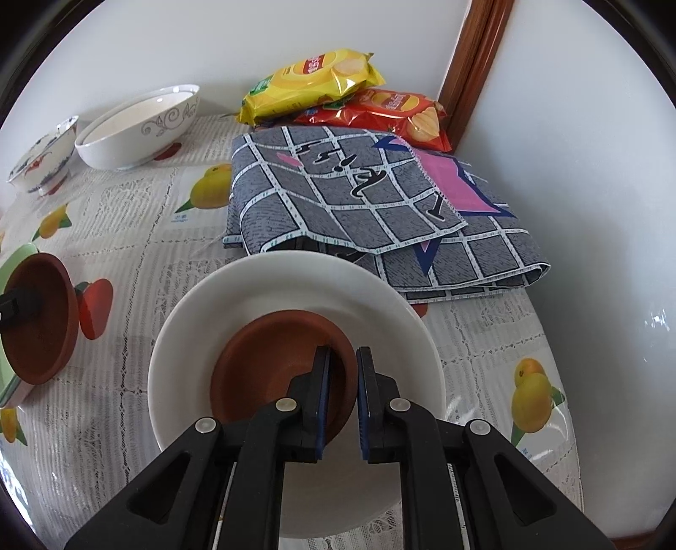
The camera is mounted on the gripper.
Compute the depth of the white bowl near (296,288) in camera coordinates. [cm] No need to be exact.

roughly 12 cm

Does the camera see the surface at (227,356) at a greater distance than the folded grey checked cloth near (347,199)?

no

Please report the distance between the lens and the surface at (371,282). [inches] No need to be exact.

roughly 5 in

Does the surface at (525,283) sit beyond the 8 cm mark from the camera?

yes

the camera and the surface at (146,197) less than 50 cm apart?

yes

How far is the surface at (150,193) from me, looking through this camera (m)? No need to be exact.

roughly 0.20 m

